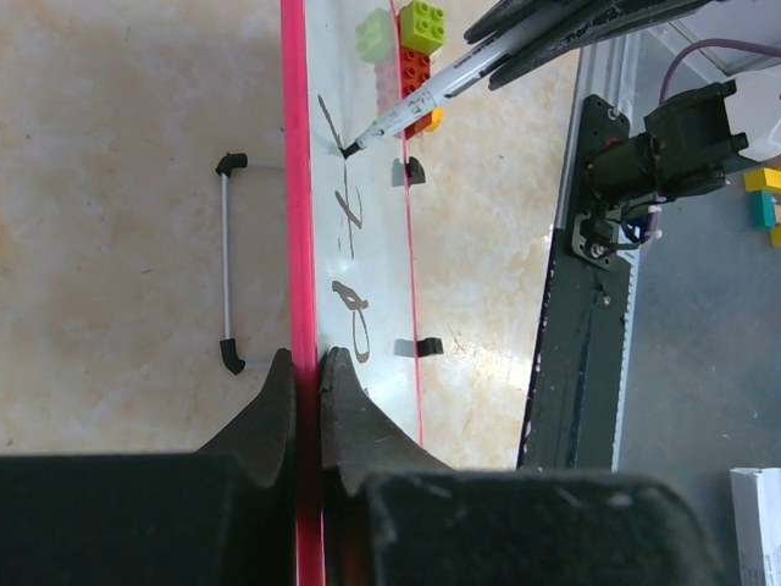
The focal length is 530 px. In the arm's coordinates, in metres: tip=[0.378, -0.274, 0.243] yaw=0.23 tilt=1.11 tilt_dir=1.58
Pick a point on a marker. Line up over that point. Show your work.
Marker: at (487, 55)
Spot straight below the gripper: (179, 383)
Error right in the picture ≈ 0.051 m
Error up in the picture ≈ 0.098 m
Picture right, in the arm's axes = (cos(yaw), sin(yaw)) = (cos(0.23), sin(0.23)) = (0.974, 0.228)
Picture up, in the arm's axes = (-sin(yaw), cos(yaw)) = (-0.228, 0.974)
Move = error right * picture right + error up * picture up = 0.051 * (0.974, 0.228) + 0.098 * (-0.228, 0.974) = (0.027, 0.107) m
New position = tip + move = (0.378, -0.274) + (0.027, 0.107) = (0.405, -0.167) m
Distance to move = sqrt(0.027^2 + 0.107^2) = 0.110 m
Lined up already (within 0.02 m)? 0.110 >= 0.02, so no
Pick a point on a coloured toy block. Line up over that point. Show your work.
Coloured toy block: at (422, 43)
Spot straight below the gripper: (179, 383)
Error right in the picture ≈ 0.176 m
Error up in the picture ≈ 0.277 m
Picture right, in the arm's axes = (cos(yaw), sin(yaw)) = (cos(0.23), sin(0.23)) = (0.974, 0.228)
Picture up, in the arm's axes = (-sin(yaw), cos(yaw)) = (-0.228, 0.974)
Move = error right * picture right + error up * picture up = 0.176 * (0.974, 0.228) + 0.277 * (-0.228, 0.974) = (0.108, 0.310) m
New position = tip + move = (0.378, -0.274) + (0.108, 0.310) = (0.486, 0.036) m
Distance to move = sqrt(0.108^2 + 0.310^2) = 0.328 m
Lined up already (within 0.02 m)? 0.328 >= 0.02, so no
